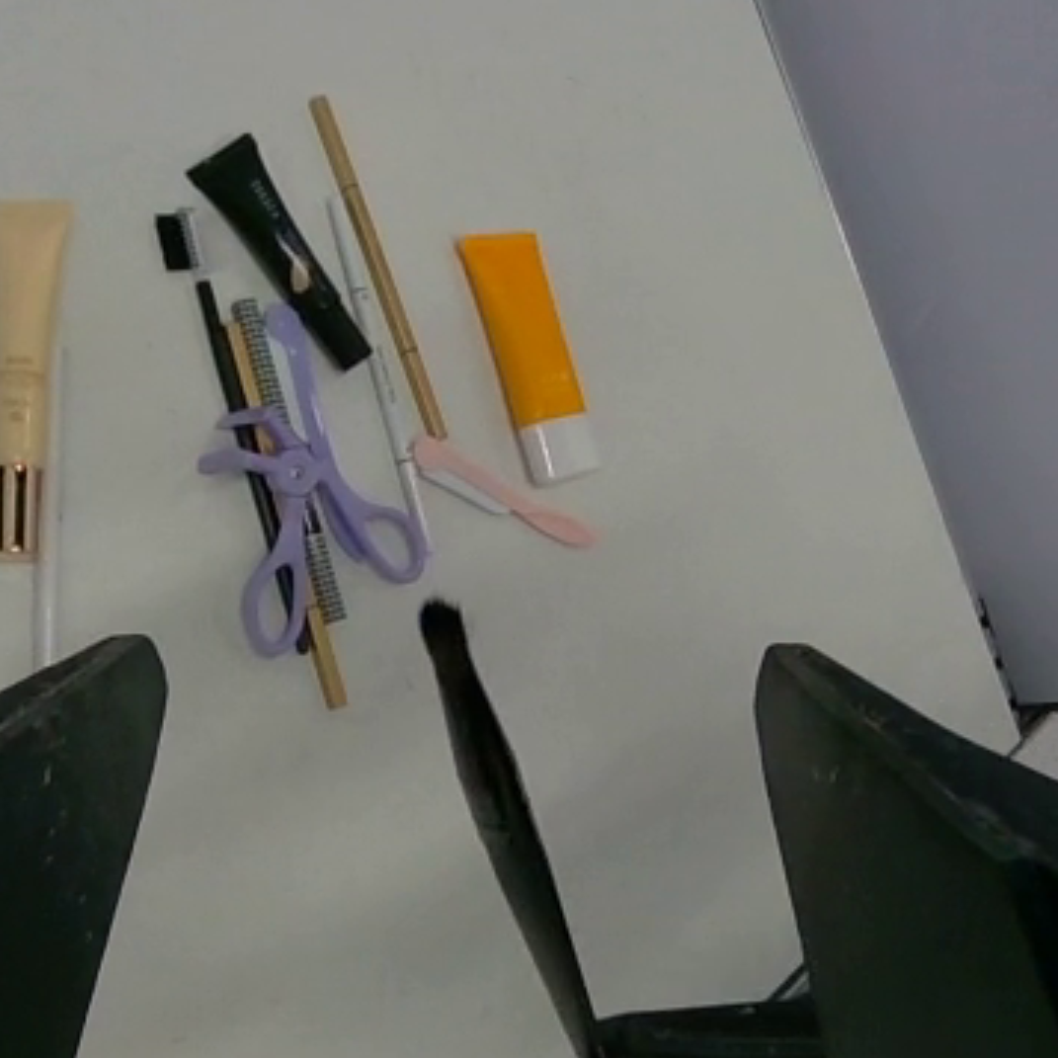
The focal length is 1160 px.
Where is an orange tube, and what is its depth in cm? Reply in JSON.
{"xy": [526, 348], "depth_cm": 51.3}
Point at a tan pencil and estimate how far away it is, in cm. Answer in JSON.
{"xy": [374, 259], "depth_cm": 48.6}
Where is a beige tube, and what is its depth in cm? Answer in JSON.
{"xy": [19, 374], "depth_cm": 37.8}
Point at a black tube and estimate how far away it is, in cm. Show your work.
Pixel: (277, 241)
Endpoints: (218, 152), (340, 369)
Size in the image = sqrt((340 - 218)**2 + (369 - 152)**2) = 249 px
Real size ~ 9.4 cm
Distance from the camera = focal length * real size / size in the image = 1160 * 9.4 / 249 = 43.8 cm
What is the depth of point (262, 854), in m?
0.42
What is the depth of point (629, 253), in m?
0.58
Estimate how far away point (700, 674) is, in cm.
56.7
